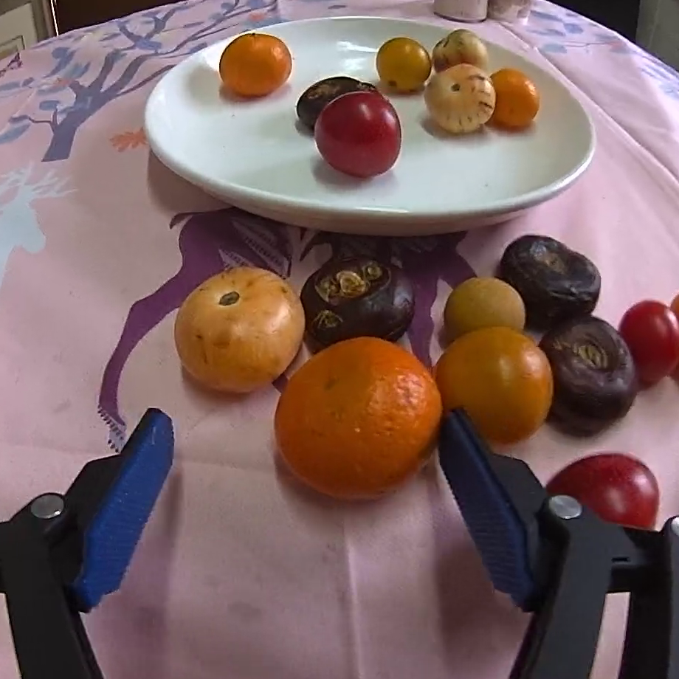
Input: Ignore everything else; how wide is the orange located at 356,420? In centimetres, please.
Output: The physical width of the orange located at 356,420 comes out to 4.1 centimetres.
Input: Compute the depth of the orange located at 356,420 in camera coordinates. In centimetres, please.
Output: Relative to the camera, the orange located at 356,420 sits at a depth of 10.7 centimetres.
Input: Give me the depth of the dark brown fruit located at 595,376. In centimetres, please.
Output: The range from the camera to the dark brown fruit located at 595,376 is 12.5 centimetres.
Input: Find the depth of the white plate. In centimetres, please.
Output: From where the picture was taken, the white plate is about 23.3 centimetres away.
